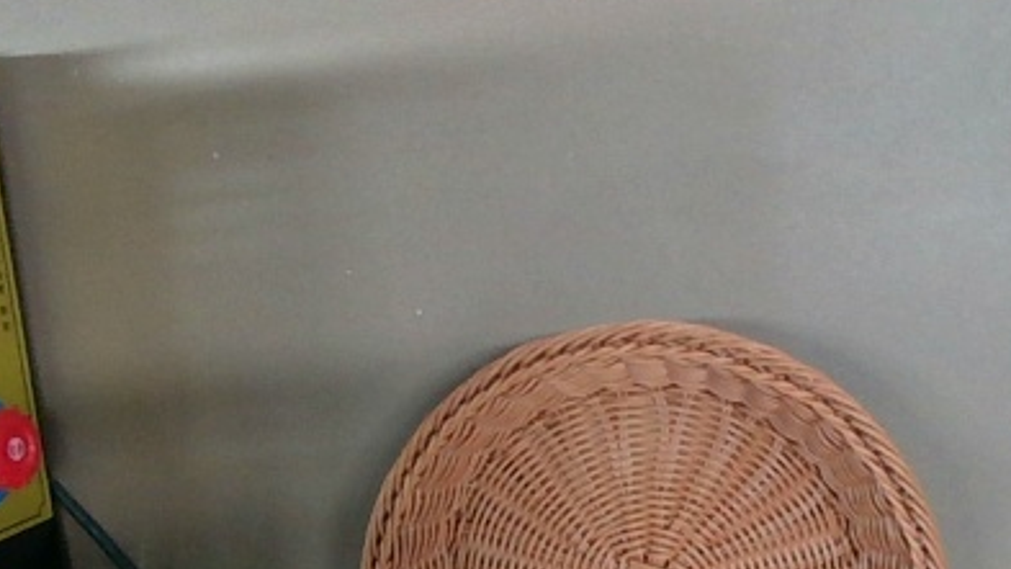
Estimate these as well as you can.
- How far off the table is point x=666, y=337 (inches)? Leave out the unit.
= 2.2
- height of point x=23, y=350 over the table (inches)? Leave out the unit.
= 0.6
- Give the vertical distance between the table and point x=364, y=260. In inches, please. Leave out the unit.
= 0.0
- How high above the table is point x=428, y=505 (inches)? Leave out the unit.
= 1.4
